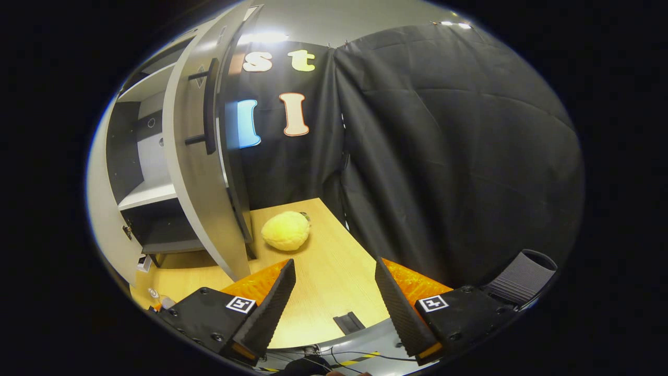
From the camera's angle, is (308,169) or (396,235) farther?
(308,169)

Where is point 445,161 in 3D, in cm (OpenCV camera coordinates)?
(44.1, -13.6, 53.8)

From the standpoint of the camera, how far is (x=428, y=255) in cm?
66.9

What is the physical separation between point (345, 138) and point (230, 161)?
78.6 cm

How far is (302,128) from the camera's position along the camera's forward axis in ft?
2.95

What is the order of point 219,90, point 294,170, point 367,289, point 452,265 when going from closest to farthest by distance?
1. point 219,90
2. point 367,289
3. point 452,265
4. point 294,170

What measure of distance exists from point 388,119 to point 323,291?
858mm

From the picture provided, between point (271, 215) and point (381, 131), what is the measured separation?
756 mm

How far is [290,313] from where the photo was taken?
1.168 ft

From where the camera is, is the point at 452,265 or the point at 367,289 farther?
the point at 452,265

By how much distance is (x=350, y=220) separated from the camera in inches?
44.05

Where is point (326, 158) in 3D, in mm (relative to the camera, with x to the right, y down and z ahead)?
(-51, -242, 1038)

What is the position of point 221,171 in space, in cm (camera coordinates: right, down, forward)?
(-28.5, -5.8, 34.6)

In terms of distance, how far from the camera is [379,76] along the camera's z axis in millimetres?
637

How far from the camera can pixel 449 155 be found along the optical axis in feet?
1.70

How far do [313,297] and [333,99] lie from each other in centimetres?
117.9

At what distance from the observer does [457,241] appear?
1.784 feet

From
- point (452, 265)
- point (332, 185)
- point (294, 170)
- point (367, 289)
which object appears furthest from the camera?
point (332, 185)

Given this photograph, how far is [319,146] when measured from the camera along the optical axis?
3.282 feet

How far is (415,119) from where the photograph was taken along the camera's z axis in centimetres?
58.9

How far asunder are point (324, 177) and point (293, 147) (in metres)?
0.30

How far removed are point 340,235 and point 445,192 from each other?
507 mm

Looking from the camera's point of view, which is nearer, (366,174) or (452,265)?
(452,265)
